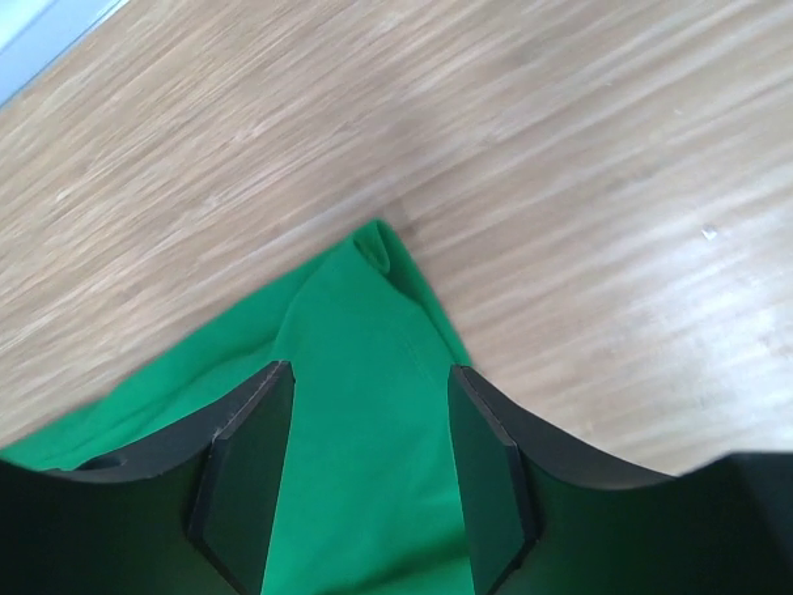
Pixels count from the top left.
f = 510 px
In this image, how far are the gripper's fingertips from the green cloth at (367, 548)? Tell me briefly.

Straight-line range from the fingertips to the green cloth at (367, 548): 140 mm.

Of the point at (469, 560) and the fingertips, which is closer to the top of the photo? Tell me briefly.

The fingertips are closer to the top edge than the point at (469, 560).

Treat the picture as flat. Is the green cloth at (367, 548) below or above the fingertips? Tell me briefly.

The green cloth at (367, 548) appears below the fingertips in the picture.

